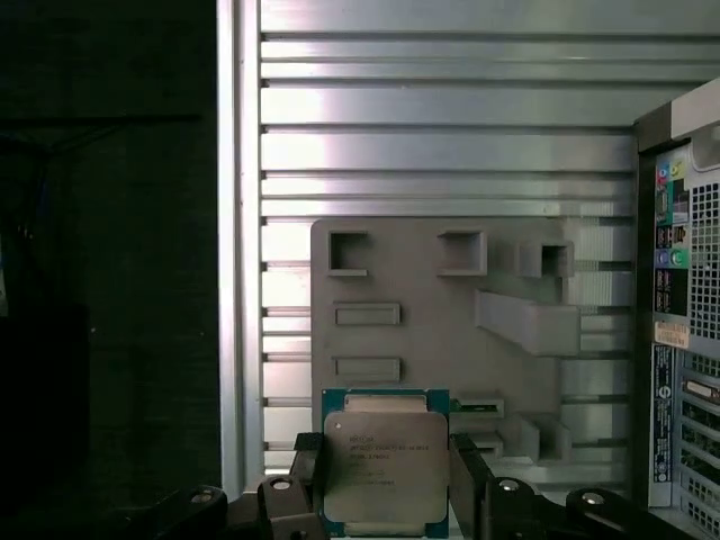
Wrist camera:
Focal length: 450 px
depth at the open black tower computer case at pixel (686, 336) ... 337 millimetres
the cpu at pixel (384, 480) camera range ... 151 millimetres
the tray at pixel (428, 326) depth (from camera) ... 385 millimetres
